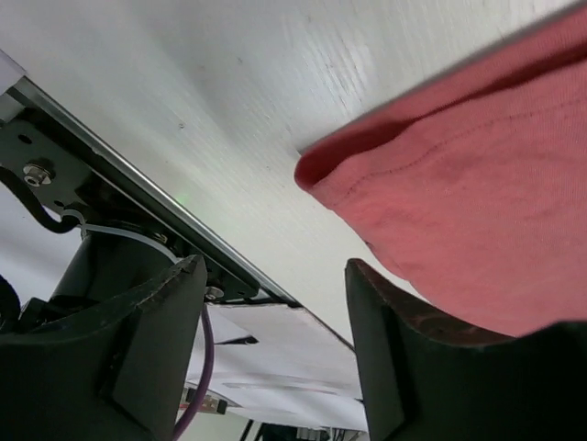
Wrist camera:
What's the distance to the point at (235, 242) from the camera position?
243 mm

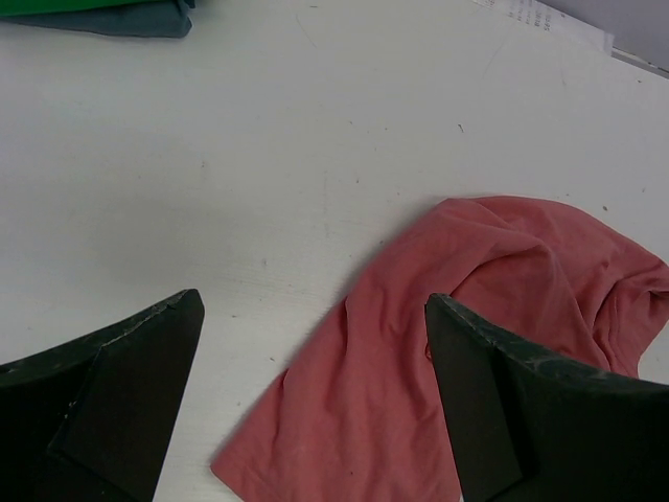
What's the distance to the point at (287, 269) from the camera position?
358 mm

